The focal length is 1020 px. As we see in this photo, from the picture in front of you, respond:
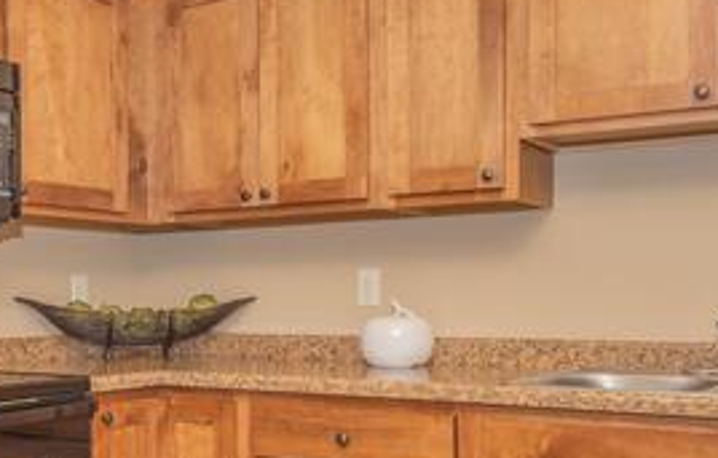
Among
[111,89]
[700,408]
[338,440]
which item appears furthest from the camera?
[111,89]

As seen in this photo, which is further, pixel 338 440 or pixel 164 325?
pixel 164 325

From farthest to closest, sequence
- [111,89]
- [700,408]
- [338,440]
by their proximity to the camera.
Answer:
[111,89], [338,440], [700,408]

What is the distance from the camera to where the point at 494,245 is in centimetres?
300

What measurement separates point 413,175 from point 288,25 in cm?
60

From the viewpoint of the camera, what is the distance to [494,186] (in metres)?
2.67

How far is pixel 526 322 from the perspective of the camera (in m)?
2.92

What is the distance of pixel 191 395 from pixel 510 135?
1063 millimetres

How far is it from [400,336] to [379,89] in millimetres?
667

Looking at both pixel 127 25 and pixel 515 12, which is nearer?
pixel 515 12

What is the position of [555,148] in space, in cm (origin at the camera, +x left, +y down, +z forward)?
(-51, -20, 283)

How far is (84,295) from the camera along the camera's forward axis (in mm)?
3339

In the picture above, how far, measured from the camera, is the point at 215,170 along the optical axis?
10.1 ft

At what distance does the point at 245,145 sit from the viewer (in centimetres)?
303

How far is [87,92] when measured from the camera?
2977 millimetres

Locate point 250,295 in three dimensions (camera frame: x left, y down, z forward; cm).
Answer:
(37, 23, 340)

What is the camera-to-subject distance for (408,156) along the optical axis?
2783mm

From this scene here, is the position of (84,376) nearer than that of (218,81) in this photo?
Yes

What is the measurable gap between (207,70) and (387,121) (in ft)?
2.12

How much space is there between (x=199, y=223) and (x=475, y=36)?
103 cm

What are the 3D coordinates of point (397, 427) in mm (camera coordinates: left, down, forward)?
(-89, 467, 2382)

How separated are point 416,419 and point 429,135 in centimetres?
79

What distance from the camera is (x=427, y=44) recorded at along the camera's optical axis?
278 cm
